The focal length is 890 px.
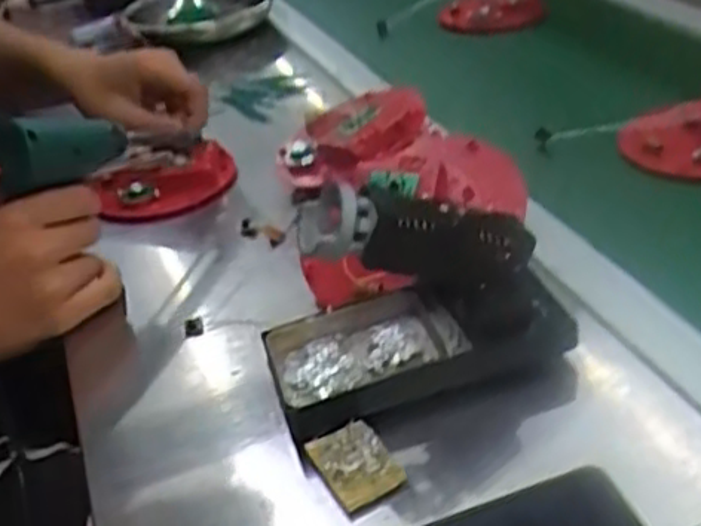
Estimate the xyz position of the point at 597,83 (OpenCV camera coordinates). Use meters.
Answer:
(0.311, -0.225, 1.101)

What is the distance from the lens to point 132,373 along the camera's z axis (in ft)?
2.04

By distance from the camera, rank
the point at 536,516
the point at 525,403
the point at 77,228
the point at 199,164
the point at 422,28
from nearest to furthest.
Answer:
the point at 536,516 < the point at 525,403 < the point at 77,228 < the point at 199,164 < the point at 422,28

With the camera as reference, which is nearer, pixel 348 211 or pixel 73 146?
pixel 348 211

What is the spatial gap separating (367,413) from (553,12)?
749 mm

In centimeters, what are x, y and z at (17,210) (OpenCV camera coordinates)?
(-21.8, -3.5, 59.0)

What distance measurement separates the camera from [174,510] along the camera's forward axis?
716mm

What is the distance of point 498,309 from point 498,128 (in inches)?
25.40

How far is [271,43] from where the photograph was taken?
1147 millimetres

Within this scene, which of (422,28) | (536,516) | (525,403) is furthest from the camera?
(422,28)

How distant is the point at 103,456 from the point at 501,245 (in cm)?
35.6

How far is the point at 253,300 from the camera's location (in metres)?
0.59

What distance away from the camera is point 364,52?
1058mm

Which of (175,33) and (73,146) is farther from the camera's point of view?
(175,33)

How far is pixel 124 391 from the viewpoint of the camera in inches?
24.72

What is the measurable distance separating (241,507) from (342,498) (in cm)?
32.9

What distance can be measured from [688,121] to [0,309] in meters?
0.53

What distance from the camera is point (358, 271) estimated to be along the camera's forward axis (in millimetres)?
581

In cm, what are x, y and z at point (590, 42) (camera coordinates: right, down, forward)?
(29.5, -27.2, 107.9)

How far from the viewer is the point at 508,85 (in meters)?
1.10

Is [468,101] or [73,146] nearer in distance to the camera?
[73,146]

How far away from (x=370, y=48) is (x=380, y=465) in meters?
0.71

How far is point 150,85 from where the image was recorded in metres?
0.77
